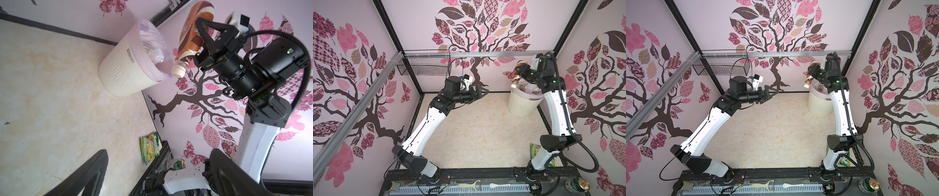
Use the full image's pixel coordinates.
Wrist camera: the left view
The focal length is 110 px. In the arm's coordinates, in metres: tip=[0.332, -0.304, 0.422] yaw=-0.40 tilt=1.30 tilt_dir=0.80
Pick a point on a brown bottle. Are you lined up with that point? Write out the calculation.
Brown bottle: at (188, 38)
Where the gripper would land, going straight down: (35, 175)
Gap right in the image ≈ 0.068 m
Gap up in the image ≈ 0.237 m
Image right, in the arm's axes = (cos(yaw), sin(yaw)) = (cos(-0.40), sin(-0.40)) = (0.921, -0.389)
Image up, in the arm's axes = (-sin(yaw), cos(yaw)) = (0.389, 0.921)
Move = gap right × image right + gap up × image up = 0.068 × (0.921, -0.389) + 0.237 × (0.389, 0.921) = (0.155, 0.192) m
Goal = tip + move = (0.332, -0.304) + (0.155, 0.192) = (0.487, -0.112) m
Distance to move = √(0.155² + 0.192²) = 0.247 m
Lined up (within 0.02 m)? 0.247 ≥ 0.02, so no
